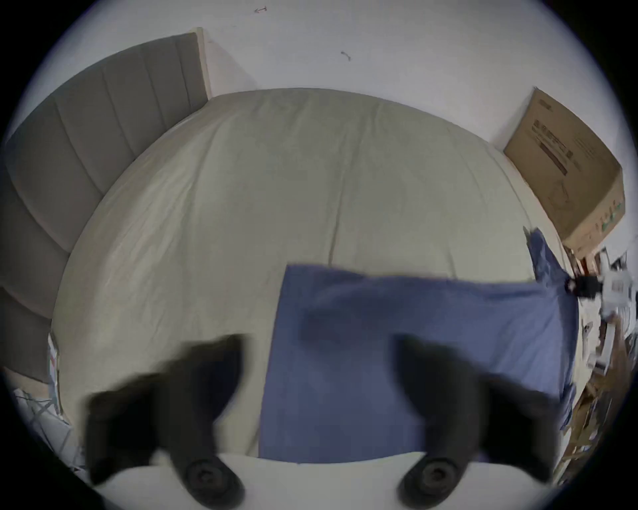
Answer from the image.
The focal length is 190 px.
For this image, determine the depth of pixel (253, 312). Give it in metres. Round it. Return JSON.
Answer: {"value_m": 0.15}
Tell me the distance from the viewpoint to pixel (252, 382). Give it in metres. Round it. Return JSON.
Answer: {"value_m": 0.13}
Who's closer to the camera, pixel (467, 152) or pixel (309, 321)? Return JSON.
Answer: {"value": "pixel (309, 321)"}
Need depth of pixel (340, 122) from the camera. Give it in metres. Round it. Return JSON.
Answer: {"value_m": 0.36}
For pixel (438, 248) and pixel (463, 178), whose distance to the camera is larger? Return JSON.
Answer: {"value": "pixel (463, 178)"}
What's the length of the vector from pixel (463, 178) to pixel (253, 312), in metres? Round it. Return JSON.
Answer: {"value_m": 0.44}
Now find how far pixel (340, 122) is from pixel (309, 321). Give it in metres. Round it. Return JSON.
Answer: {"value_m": 0.42}
